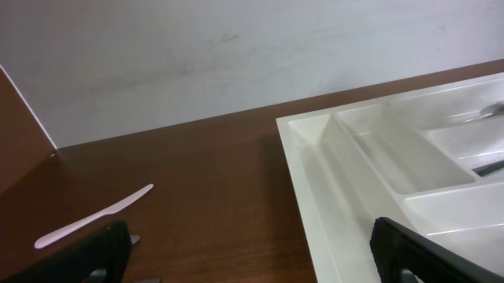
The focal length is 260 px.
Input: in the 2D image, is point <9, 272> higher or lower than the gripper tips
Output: lower
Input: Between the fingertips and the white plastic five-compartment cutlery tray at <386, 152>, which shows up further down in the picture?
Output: the fingertips
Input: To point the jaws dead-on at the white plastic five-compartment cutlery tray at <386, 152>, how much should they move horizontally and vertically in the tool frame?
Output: right 19.8 cm / down 10.8 cm
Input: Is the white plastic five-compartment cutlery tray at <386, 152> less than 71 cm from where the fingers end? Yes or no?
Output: yes
